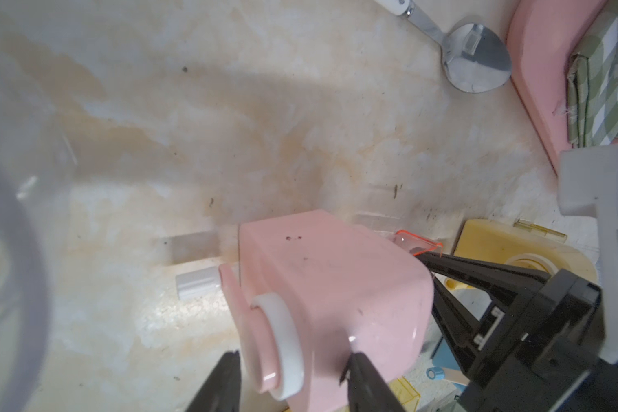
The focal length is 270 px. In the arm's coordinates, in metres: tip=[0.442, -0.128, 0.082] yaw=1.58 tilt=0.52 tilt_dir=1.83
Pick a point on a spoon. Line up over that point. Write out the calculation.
Spoon: pixel (476, 59)
Where the gripper would land: (282, 353)
Error right in the image ≈ 0.169 m
Error up in the image ≈ 0.099 m
Image right, in the arm's axes = (cos(yaw), sin(yaw)) = (cos(1.58), sin(1.58)) = (-0.009, 1.000)
Image up, in the arm's axes = (-sin(yaw), cos(yaw)) = (-1.000, -0.009)
Move = error right · image right + error up · image up = 0.169 · (-0.009, 1.000) + 0.099 · (-1.000, -0.009) = (-0.101, 0.168) m
New position = tip + move = (0.442, -0.128) + (-0.101, 0.168) = (0.341, 0.040) m
Distance to move = √((-0.101)² + 0.168²) = 0.196 m
Lined up already (within 0.02 m)? 0.196 ≥ 0.02, so no
